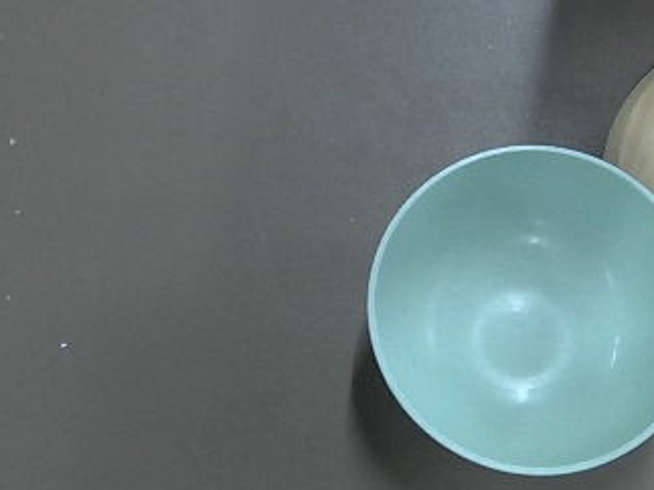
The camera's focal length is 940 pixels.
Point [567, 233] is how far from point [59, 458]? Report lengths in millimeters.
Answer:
243 mm
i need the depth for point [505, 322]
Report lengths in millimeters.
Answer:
408 mm
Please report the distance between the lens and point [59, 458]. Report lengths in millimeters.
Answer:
418 mm
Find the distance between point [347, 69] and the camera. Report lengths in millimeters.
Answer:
458 mm
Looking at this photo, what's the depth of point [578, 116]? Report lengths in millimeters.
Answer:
443 mm
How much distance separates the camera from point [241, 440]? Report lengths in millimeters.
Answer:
414 mm
